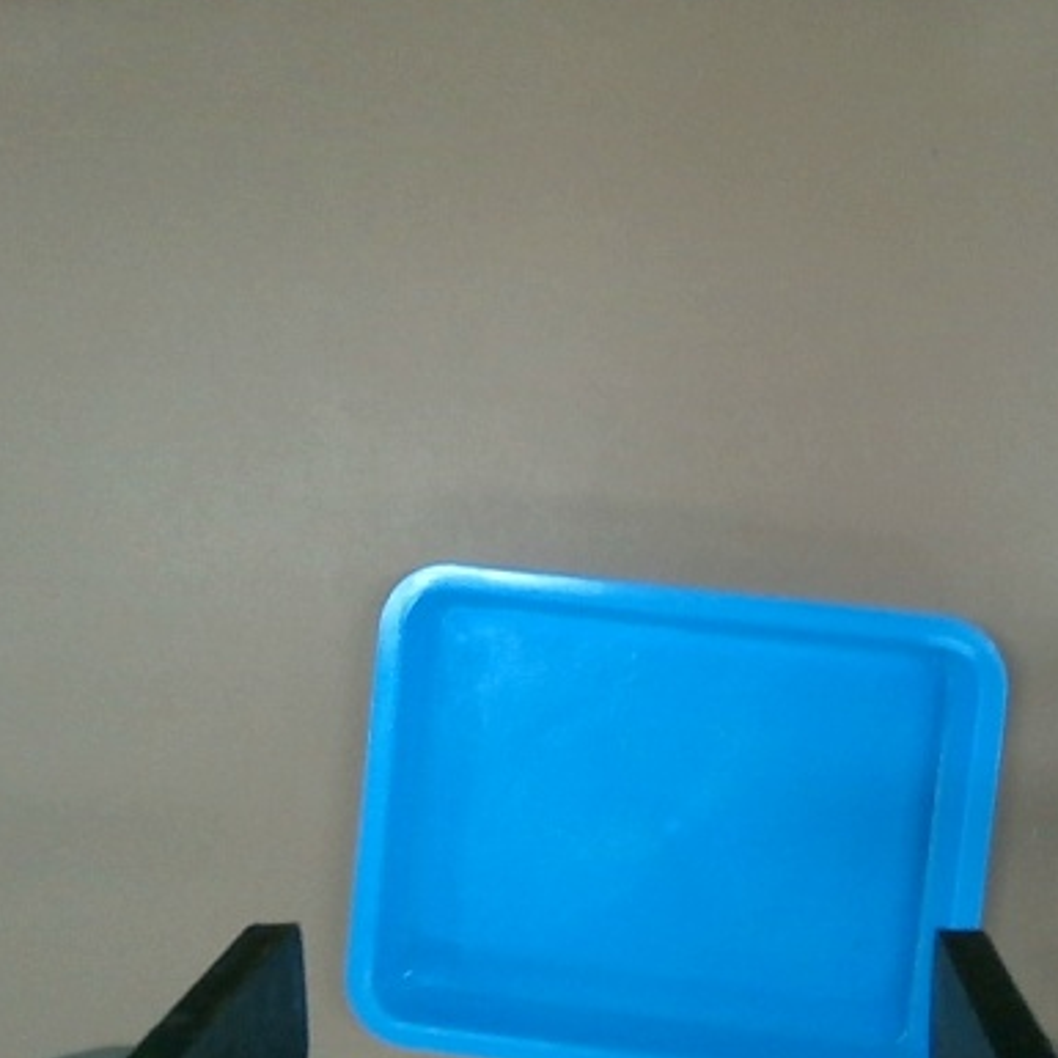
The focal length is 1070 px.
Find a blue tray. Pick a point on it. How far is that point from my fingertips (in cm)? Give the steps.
Where the fingertips would meet: pixel (617, 989), depth ≈ 16.4 cm
Blue tray: pixel (671, 828), depth ≈ 59.1 cm
Ahead = object depth − fingertip depth = 59.1 − 16.4 = 42.7 cm
Right of the fingertips ≈ 0.3 cm
Down from the fingertips ≈ 7.2 cm
Total distance = √(ahead² + right² + down²) = √(42.7² + 0.3² + 7.2²) = 43.3 cm
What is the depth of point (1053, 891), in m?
0.585
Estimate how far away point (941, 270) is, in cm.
58.3
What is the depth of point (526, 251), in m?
0.593
